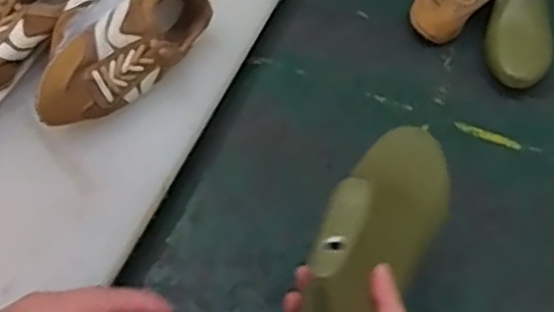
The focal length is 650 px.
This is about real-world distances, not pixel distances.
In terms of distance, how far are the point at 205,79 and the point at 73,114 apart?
0.165 m

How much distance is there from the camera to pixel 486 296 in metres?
0.695

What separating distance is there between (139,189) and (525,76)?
0.499 m

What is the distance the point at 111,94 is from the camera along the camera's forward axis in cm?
72.8

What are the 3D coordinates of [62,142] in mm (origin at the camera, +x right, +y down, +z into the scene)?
(-242, -16, 724)

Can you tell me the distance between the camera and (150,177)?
71.1 cm

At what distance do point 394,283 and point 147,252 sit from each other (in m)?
0.339

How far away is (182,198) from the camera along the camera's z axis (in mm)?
751

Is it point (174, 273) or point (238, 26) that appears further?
point (238, 26)

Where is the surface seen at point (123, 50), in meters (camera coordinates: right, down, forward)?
(-0.176, -0.121, 0.731)

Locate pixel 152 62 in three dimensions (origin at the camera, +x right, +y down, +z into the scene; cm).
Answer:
(-14.5, -11.0, 74.9)

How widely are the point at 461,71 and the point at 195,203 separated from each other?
1.314 ft

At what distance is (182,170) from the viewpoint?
76.4 cm

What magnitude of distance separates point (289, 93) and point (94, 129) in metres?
0.256

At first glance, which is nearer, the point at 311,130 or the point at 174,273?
the point at 174,273

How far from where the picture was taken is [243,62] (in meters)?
0.837

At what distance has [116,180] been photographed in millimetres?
708

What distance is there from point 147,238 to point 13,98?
9.10 inches

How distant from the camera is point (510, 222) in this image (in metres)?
0.749

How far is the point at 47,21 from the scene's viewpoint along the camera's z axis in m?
0.758
